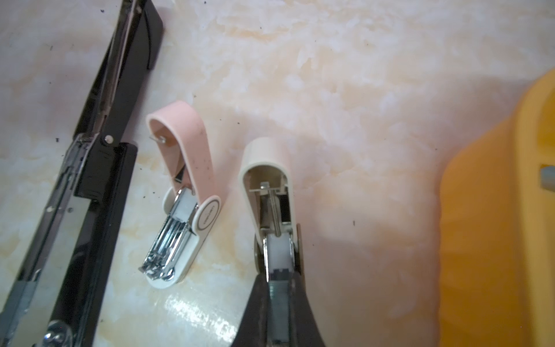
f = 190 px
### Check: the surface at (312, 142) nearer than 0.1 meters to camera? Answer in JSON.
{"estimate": false}

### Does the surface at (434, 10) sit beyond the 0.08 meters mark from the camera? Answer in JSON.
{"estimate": true}

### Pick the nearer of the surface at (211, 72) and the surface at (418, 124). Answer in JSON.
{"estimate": "surface at (418, 124)"}

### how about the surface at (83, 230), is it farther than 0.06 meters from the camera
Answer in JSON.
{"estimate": true}

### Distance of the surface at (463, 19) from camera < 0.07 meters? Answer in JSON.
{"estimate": false}

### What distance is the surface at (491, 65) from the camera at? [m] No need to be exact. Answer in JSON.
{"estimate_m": 0.15}

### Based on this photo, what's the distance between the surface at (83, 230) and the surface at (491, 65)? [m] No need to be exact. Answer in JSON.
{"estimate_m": 0.32}

